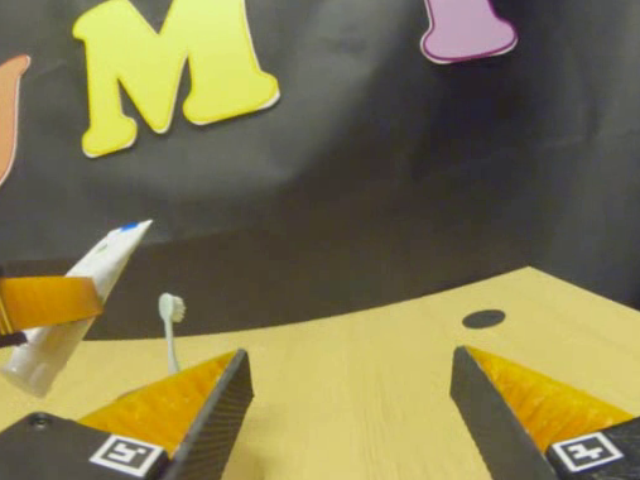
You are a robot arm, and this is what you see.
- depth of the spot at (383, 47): 49.3cm
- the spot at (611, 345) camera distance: 28.5cm
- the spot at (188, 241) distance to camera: 58.0cm
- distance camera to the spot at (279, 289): 59.4cm
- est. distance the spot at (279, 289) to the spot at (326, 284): 6.9cm
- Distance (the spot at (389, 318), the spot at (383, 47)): 42.1cm
